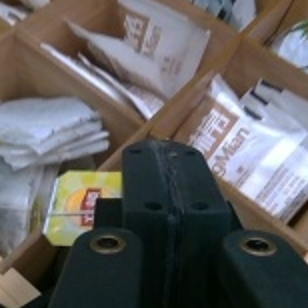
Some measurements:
In this image, the depth of the surface at 97,75 is roughly 19 cm.
The distance between the lens and the yellow-labelled sachet at 80,202 is 13 cm.
From the viewpoint of this photo, the surface at 13,131 is 14 cm away.
Depth-wise, of the surface at 69,153 and the surface at 107,192, the nearer is the surface at 107,192.
The distance from the camera to the surface at 4,225 is 15 cm.
From the surface at 97,75 to the surface at 44,248 it is 9 cm.
The distance separating the surface at 4,225 and the yellow-labelled sachet at 80,202 is roughly 4 cm.
distance from the surface at 13,131 to the surface at 69,153 is roughly 2 cm
